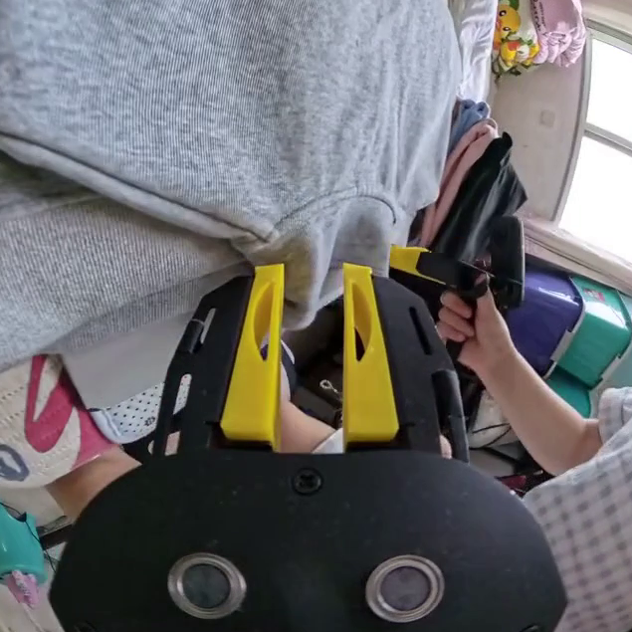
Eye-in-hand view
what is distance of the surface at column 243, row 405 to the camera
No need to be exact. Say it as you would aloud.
seven centimetres

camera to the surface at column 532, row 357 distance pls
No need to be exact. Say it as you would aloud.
ninety-five centimetres

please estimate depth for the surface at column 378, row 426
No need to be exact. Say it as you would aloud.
seven centimetres

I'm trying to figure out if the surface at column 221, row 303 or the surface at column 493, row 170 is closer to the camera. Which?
the surface at column 221, row 303

